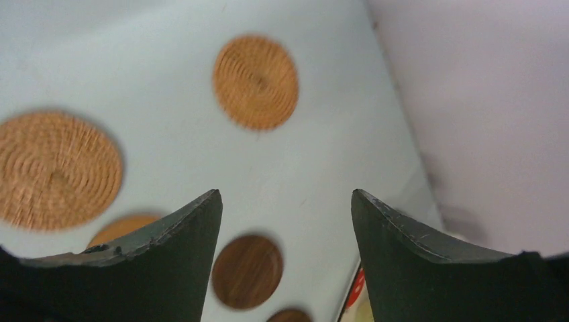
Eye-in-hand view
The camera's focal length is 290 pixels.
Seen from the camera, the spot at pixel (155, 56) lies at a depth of 27.3 cm.
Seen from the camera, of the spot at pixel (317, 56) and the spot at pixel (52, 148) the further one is the spot at pixel (317, 56).
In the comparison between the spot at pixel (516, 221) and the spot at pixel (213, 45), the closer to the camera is the spot at pixel (213, 45).
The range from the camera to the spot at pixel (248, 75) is 32.1 cm.
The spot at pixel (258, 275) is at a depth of 34.1 cm.
